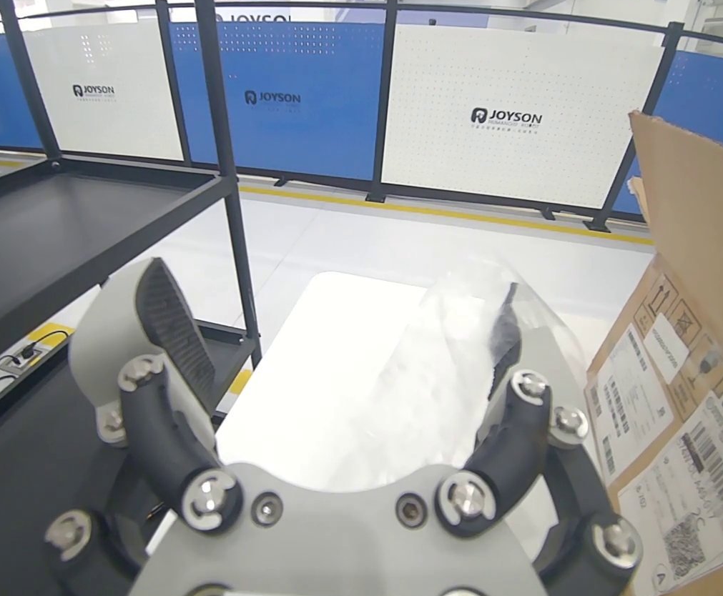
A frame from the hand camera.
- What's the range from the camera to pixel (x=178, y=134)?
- Roughly 91.0 in from the viewpoint.
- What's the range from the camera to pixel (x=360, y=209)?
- Roughly 89.4 in from the viewpoint.
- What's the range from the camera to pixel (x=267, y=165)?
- Roughly 94.3 in from the viewpoint.
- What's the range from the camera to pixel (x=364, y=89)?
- Roughly 79.5 in from the viewpoint.
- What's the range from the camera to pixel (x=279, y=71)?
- Roughly 79.2 in from the viewpoint.
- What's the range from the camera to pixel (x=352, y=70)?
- Roughly 77.3 in from the viewpoint.
